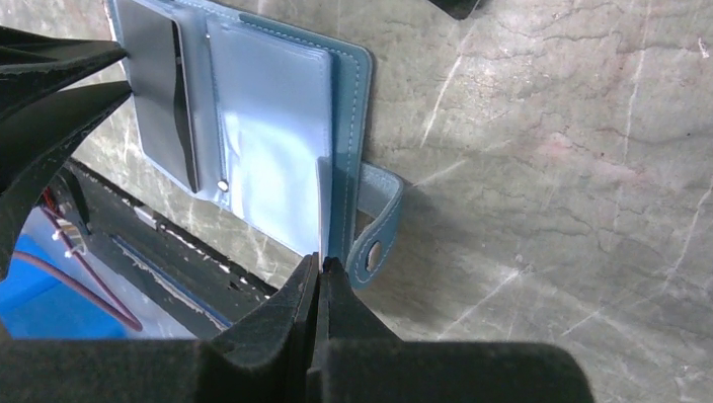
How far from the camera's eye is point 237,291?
0.28 meters

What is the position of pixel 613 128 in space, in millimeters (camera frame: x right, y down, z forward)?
(61, -18, 108)

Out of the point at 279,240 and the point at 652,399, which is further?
the point at 279,240

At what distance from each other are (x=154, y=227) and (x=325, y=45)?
0.779 ft

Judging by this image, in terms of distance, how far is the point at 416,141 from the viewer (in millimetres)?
144

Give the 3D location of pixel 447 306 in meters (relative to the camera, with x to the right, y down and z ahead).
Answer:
(0.035, 0.041, 0.172)

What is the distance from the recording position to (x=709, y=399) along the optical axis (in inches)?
4.91

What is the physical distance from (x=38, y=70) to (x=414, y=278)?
0.17 m

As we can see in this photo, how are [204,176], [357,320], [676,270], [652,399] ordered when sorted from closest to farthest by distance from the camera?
[357,320]
[676,270]
[652,399]
[204,176]

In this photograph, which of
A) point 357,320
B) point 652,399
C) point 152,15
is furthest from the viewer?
point 152,15

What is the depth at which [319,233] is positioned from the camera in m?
0.18

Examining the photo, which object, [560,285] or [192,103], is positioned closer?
[560,285]

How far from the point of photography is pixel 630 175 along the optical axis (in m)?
0.11

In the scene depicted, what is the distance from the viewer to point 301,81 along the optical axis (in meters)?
0.16

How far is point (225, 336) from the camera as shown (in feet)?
0.26

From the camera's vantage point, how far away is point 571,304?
5.41 inches

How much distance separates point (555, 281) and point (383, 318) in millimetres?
86

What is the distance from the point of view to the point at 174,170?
230mm

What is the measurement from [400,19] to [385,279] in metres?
0.10

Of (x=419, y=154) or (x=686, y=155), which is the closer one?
(x=686, y=155)

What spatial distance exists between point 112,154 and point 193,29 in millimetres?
177

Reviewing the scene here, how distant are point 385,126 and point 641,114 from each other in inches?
2.85

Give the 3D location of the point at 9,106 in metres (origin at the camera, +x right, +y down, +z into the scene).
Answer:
(-0.131, -0.036, 0.159)
